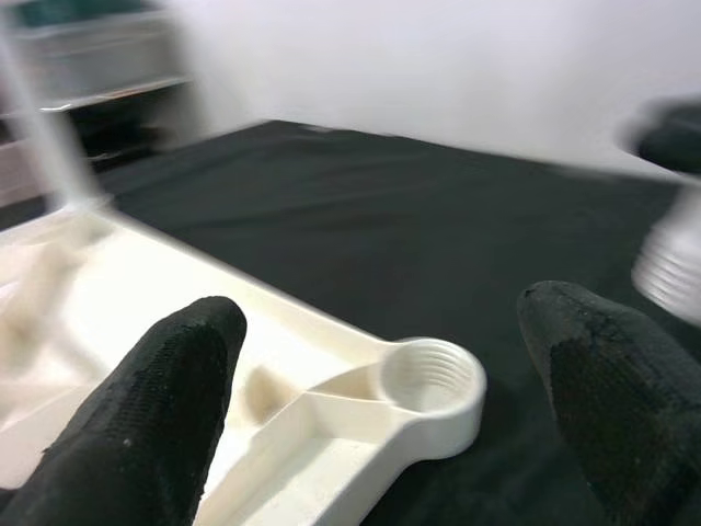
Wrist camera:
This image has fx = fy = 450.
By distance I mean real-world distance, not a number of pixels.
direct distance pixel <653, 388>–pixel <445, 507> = 7.8 in
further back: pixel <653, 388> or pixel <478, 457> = pixel <478, 457>
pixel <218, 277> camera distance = 15.7 in
